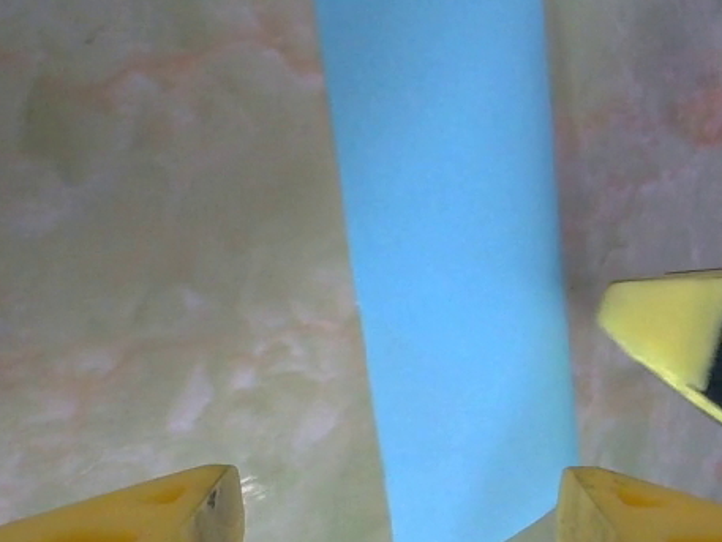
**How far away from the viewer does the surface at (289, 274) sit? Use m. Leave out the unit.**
0.16

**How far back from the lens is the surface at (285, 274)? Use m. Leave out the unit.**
0.16

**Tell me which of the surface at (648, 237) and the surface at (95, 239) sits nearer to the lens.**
surface at (95, 239)

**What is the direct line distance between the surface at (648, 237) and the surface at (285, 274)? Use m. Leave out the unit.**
0.21

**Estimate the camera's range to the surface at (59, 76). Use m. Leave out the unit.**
0.12

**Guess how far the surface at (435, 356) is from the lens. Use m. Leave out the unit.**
0.20

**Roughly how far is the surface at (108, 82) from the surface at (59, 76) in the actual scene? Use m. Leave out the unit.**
0.01

